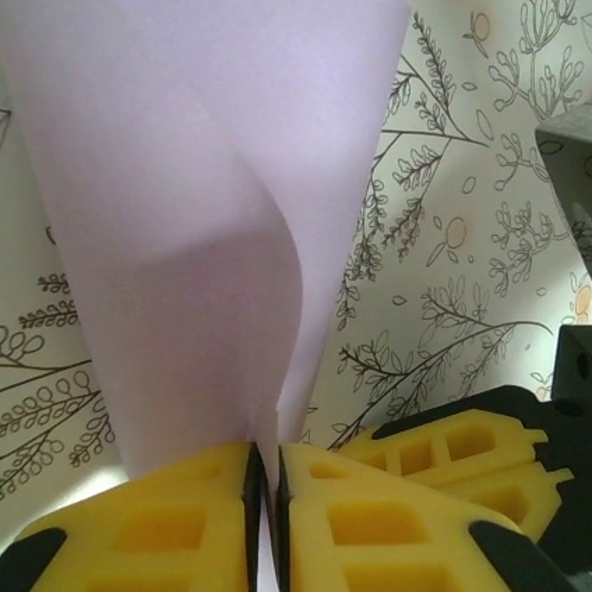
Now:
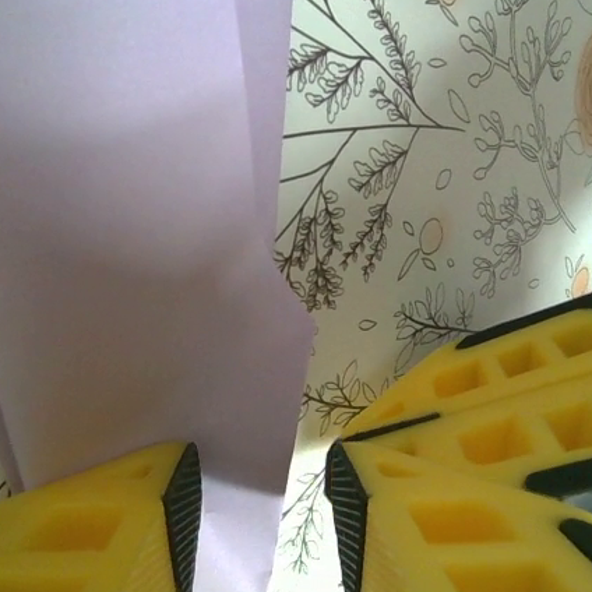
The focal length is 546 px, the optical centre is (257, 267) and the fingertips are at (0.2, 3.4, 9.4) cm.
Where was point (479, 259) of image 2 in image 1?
[495, 260]
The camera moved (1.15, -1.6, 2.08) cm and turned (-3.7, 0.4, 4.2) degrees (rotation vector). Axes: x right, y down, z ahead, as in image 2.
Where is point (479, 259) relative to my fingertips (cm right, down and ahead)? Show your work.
Match in image 1: (495, 260)
Lens distortion: small
Without the rotation = (495, 260) rotated by (3.7, -0.4, -4.2) degrees = (489, 207)
Parallax in y = 207 - 259 = -52 px
Pixels from centre = 207 - 267 = -60 px
Depth = (focal length * move down - pixels from centre * move ahead) / parallax = (546 * (-1.6) - (-60) * 2.08) / (-52) = (-873.6 - (-124.8)) / (-52) = -748.8 / (-52) = 14.4 cm
Right of the camera = (x - centre x) * depth / focal length = (479 - 257) * 14.4 / 546 = 5.9 cm
Down from the camera = (y - centre y) * depth / focal length = (259 - 267) * 14.4 / 546 = -0.2 cm
From the fingertips = (right, down, depth) - fingertips = (5.9, -0.2, 14.4) - (0.2, 3.4, 9.4) = (5.7, -3.6, 5.0) cm
Would the fingertips close on that exact spot? no
